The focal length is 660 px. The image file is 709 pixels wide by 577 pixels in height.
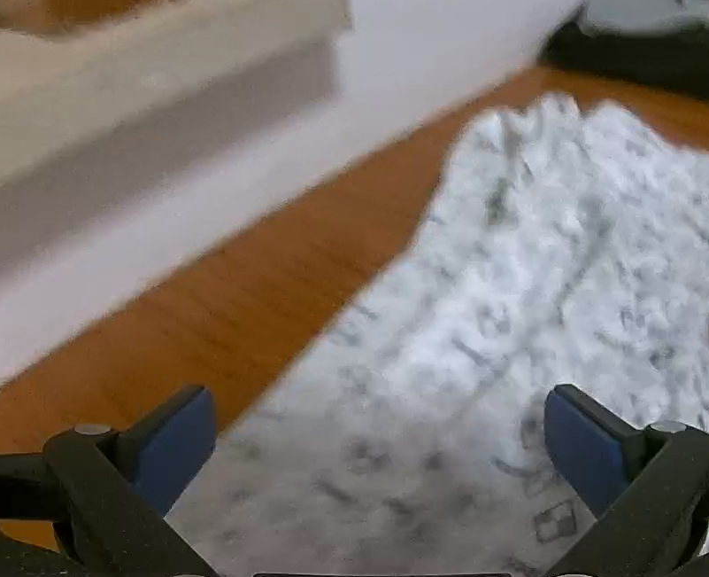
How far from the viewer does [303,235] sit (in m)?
0.296

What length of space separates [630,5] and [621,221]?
0.899 feet

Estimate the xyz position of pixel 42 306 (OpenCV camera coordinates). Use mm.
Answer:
(-122, 9, 241)

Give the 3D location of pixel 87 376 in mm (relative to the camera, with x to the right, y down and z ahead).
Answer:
(-101, 34, 236)

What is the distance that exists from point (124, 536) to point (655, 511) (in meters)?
0.066

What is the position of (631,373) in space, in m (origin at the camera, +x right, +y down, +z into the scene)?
(0.084, 0.027, 0.188)

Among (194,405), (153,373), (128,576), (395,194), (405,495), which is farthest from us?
(395,194)

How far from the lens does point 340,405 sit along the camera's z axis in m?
0.197

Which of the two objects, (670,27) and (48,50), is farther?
(670,27)

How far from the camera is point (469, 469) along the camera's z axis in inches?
6.56

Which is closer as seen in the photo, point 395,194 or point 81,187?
point 81,187

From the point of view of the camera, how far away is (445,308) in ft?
0.704

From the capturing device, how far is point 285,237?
0.295 m

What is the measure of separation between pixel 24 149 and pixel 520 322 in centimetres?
16.1

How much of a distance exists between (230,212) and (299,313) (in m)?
0.070

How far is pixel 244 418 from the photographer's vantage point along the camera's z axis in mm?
202

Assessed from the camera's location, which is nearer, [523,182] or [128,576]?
[128,576]

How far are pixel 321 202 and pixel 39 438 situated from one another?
17.1cm

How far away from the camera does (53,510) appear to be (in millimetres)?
92

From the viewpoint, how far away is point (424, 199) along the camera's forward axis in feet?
1.022

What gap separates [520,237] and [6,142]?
169 mm

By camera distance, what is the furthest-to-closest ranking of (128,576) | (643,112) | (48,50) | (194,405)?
(643,112)
(48,50)
(194,405)
(128,576)

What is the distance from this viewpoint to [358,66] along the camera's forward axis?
32.1cm
